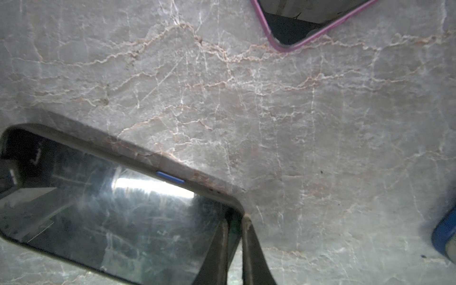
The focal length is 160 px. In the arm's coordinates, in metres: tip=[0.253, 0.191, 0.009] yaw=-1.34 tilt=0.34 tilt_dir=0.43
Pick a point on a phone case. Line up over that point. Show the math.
Phone case: at (128, 209)
Spot straight below the gripper: (232, 220)
Offset right in the image ≈ -0.066 m
Offset up in the image ≈ 0.006 m
Image right, in the arm's axes = (cos(yaw), sin(yaw)) = (cos(-1.34), sin(-1.34)) = (0.229, -0.973)
Image up, in the arm's axes = (-sin(yaw), cos(yaw)) = (0.973, 0.229)
Move = offset right · image right + offset up · image up = -0.066 · (0.229, -0.973) + 0.006 · (0.973, 0.229) = (-0.009, 0.066) m
Target = tip + move = (0.253, 0.191) + (-0.009, 0.066) = (0.244, 0.257) m
Length of the move = √((-0.009)² + 0.066²) = 0.067 m
Lined up already (within 0.02 m)? 0.067 ≥ 0.02, so no
